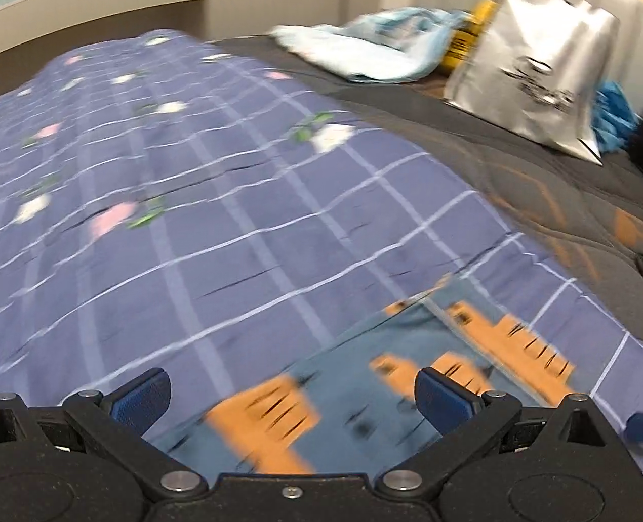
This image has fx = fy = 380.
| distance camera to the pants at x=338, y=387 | 17.8 cm |
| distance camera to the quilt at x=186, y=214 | 28.9 cm |
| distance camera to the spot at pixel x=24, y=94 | 66.3 cm |
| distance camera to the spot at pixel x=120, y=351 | 19.5 cm |
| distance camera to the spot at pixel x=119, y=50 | 75.8 cm |
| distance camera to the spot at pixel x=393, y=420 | 16.4 cm |
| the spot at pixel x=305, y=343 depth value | 21.6 cm |
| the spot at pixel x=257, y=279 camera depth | 24.5 cm |
